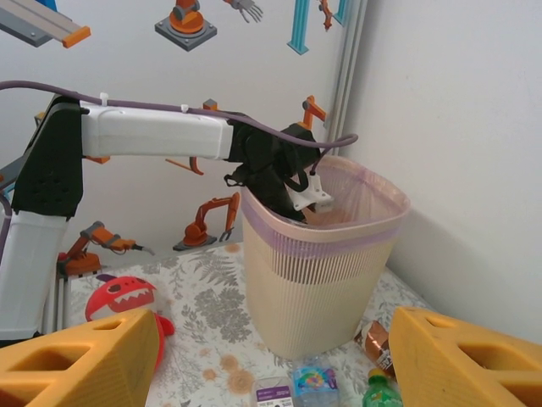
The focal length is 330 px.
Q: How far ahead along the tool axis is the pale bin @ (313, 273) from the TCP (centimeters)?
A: 32.0 centimeters
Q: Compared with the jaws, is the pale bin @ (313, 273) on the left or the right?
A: right
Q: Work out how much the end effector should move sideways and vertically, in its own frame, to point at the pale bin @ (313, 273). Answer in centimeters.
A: 6.0 centimeters right, 23.4 centimeters down
